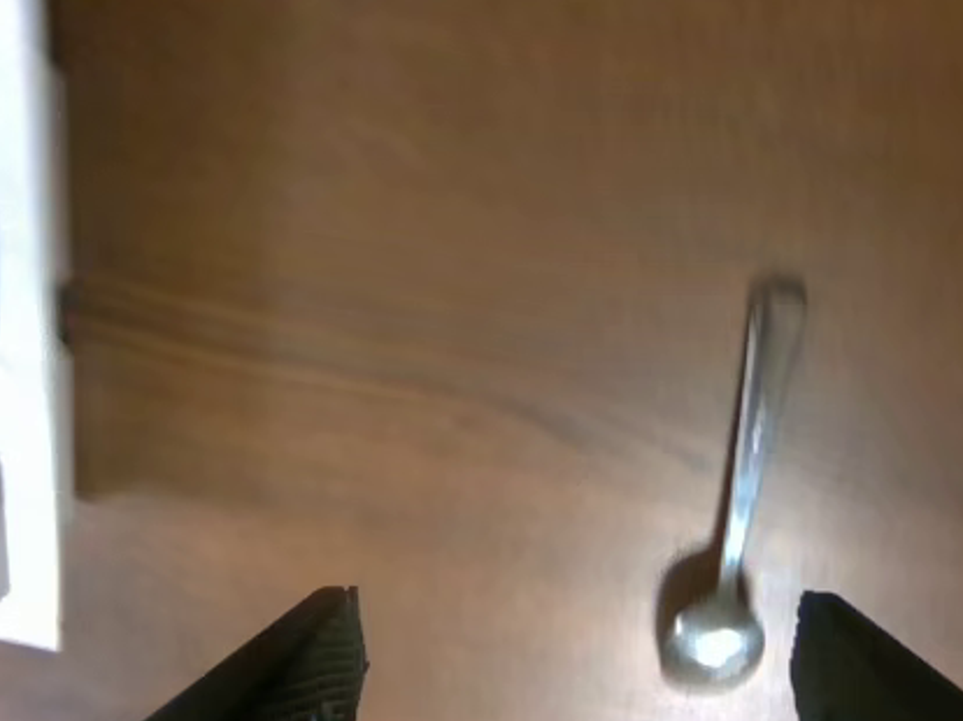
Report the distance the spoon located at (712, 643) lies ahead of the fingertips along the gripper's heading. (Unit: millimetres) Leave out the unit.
162
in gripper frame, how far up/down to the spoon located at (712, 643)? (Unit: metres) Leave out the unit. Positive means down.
0.170
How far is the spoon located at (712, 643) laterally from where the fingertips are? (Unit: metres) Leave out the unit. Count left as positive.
-0.058
